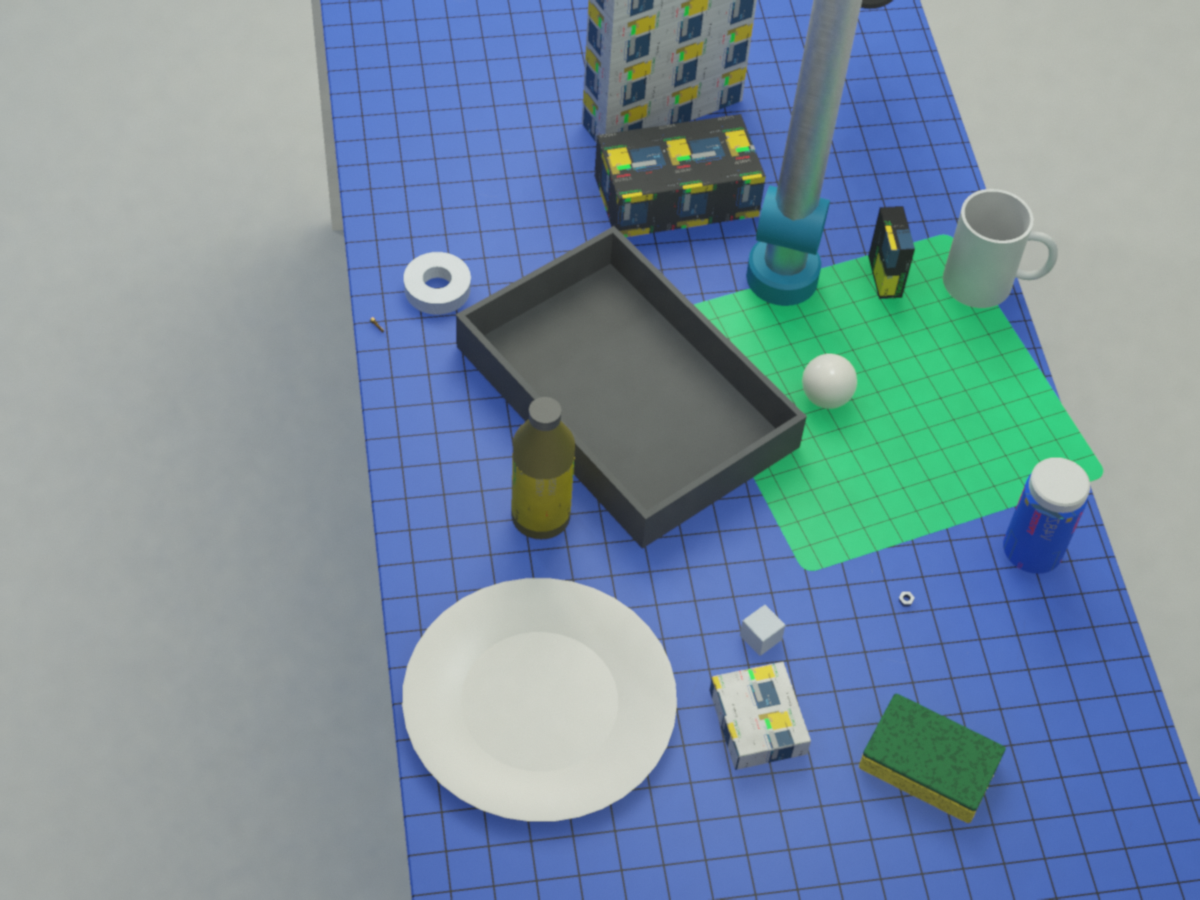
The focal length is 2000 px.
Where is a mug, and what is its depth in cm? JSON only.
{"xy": [992, 249], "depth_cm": 210.7}
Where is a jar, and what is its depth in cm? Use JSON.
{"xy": [1046, 515], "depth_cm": 190.3}
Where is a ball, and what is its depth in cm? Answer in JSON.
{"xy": [829, 381], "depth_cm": 205.2}
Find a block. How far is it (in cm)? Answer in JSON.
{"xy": [762, 630], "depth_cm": 190.2}
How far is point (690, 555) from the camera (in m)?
1.982
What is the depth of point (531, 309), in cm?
215.0
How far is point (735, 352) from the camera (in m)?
2.063
